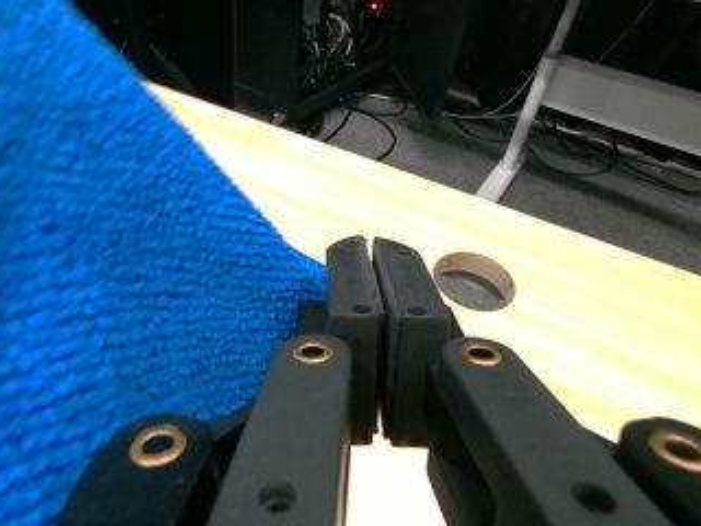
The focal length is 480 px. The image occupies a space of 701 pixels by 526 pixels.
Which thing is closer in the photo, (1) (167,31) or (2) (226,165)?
(2) (226,165)

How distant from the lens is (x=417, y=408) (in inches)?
3.18

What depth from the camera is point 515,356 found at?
71 millimetres

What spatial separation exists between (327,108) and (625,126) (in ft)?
3.18

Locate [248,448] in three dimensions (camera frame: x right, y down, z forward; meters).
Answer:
(-0.011, 0.021, 0.053)

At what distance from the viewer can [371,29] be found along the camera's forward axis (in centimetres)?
179.8

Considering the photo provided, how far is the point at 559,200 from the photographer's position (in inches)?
59.44

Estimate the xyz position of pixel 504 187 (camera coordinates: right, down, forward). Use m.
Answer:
(0.468, -0.230, 1.469)

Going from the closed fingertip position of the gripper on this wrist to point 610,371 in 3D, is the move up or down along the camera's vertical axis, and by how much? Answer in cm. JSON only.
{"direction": "down", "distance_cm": 5.0}

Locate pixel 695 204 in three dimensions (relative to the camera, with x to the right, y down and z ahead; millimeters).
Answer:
(1103, -186, 1562)

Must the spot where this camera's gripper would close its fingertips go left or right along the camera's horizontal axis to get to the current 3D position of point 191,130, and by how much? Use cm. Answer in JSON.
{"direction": "left", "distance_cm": 13.3}

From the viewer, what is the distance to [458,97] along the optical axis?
1.85m

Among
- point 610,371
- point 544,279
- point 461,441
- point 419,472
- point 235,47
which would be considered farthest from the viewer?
point 235,47

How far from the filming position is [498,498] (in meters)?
0.05

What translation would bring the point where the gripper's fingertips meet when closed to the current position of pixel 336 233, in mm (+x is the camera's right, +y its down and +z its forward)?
(-13, -26, 195)

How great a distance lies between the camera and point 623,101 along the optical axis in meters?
1.31

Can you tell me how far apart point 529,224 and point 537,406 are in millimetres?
295

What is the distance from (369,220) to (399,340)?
0.25 metres

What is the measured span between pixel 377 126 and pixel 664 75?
0.92 meters

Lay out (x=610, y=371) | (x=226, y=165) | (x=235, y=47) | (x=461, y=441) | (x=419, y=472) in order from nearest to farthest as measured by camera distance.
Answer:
(x=461, y=441), (x=419, y=472), (x=610, y=371), (x=226, y=165), (x=235, y=47)

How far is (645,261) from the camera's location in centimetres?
31.8

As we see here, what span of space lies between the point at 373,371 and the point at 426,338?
10 mm

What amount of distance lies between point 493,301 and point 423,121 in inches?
63.22

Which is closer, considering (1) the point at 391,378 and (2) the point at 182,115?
(1) the point at 391,378

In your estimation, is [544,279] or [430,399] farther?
[544,279]

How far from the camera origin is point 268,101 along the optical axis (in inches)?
61.34

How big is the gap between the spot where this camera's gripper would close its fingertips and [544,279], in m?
0.22
